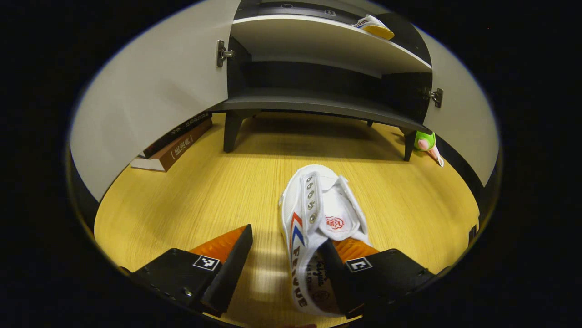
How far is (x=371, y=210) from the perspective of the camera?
20.4 centimetres

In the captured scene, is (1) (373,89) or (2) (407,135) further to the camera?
(1) (373,89)

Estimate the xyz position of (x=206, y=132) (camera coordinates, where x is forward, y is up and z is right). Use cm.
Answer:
(41.4, 12.4, -27.7)

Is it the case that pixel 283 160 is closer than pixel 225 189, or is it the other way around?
pixel 225 189

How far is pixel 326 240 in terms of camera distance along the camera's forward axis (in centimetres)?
10.7

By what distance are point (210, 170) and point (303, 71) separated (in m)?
0.448

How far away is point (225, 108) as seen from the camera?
242 millimetres

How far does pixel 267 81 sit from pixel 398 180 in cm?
51.9

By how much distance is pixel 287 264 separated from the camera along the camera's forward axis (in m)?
0.139

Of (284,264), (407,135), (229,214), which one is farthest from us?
(407,135)

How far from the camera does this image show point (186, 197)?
208 mm

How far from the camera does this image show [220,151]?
1.070 feet

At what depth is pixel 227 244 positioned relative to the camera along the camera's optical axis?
3.93 inches

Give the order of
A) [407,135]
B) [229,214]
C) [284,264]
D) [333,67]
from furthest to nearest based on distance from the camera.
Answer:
[333,67], [407,135], [229,214], [284,264]

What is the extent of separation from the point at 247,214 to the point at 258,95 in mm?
271

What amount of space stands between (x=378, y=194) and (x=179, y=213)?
13.99 inches

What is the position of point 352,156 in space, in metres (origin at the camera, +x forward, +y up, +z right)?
(0.327, 0.025, 0.150)

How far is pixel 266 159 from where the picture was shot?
30.5 cm

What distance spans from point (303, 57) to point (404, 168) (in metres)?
0.490

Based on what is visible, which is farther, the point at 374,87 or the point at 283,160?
the point at 374,87

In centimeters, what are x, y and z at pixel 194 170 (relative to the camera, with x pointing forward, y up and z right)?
(26.7, -1.2, -20.9)

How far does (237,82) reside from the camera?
311 mm

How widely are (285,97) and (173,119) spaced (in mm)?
218
